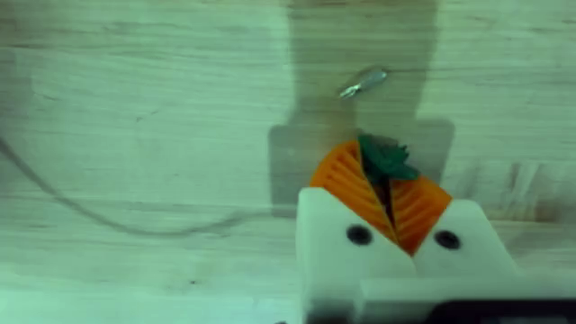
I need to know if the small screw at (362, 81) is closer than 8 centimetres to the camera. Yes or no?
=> No.
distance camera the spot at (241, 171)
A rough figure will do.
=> The spot at (241, 171) appears at a camera distance of 20 centimetres.
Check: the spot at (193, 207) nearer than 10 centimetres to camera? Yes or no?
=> No.
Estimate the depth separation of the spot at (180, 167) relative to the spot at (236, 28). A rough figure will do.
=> The front-to-back separation from the spot at (236, 28) back to the spot at (180, 167) is 3 centimetres.
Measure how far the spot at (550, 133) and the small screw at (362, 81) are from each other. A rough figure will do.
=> The straight-line distance between the spot at (550, 133) and the small screw at (362, 81) is 12 centimetres.
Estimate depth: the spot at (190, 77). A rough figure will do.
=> The spot at (190, 77) appears at a camera distance of 17 centimetres.
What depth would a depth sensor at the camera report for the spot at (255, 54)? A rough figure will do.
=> The spot at (255, 54) sits 17 centimetres from the camera.
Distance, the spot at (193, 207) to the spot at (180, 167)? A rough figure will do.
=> The spot at (193, 207) and the spot at (180, 167) are 3 centimetres apart.
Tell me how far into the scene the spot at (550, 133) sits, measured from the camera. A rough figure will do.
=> The image puts the spot at (550, 133) at a depth of 19 centimetres.
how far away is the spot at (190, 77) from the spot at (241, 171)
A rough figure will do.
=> Taking depth into account, the spot at (241, 171) and the spot at (190, 77) are 6 centimetres apart.
